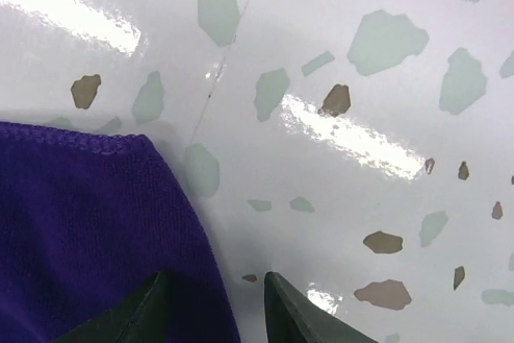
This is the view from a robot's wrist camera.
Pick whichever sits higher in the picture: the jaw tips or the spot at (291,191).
the spot at (291,191)

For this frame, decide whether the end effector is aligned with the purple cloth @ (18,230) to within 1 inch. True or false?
false

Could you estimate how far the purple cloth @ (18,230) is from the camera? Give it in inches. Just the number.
5.8

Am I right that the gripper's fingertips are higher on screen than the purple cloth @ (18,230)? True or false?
false

